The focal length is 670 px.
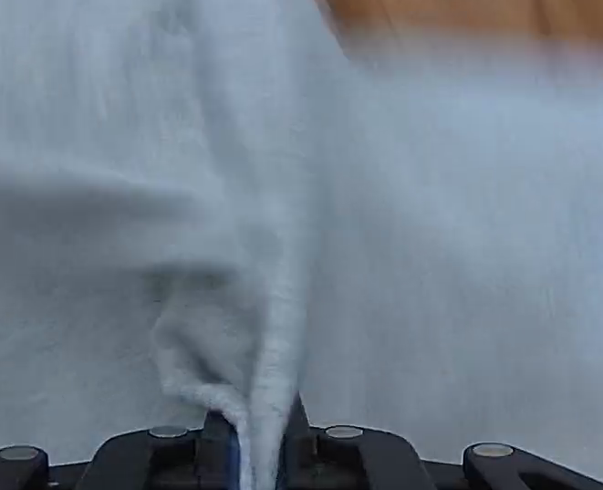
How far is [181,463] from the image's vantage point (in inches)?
3.86

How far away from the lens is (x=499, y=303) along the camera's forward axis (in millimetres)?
177

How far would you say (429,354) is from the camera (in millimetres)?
174

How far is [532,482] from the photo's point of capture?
0.09 m

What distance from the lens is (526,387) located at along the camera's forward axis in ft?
0.57

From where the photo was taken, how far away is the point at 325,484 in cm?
9.4
